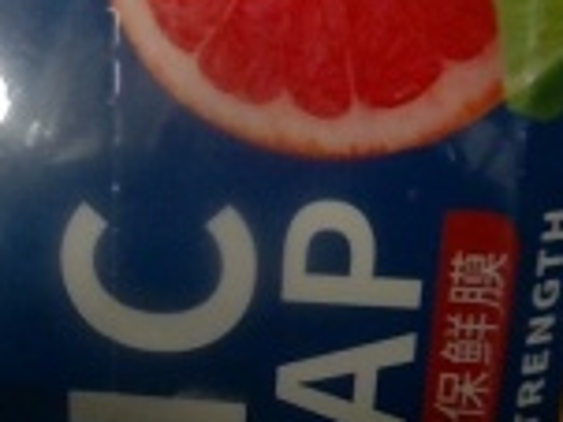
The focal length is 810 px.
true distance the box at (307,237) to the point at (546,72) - 1.8 cm.
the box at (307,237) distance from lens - 5.6 cm.
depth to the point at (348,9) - 5.2 cm.
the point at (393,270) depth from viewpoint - 5.7 cm.
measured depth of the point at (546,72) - 5.4 cm.
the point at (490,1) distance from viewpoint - 5.3 cm.
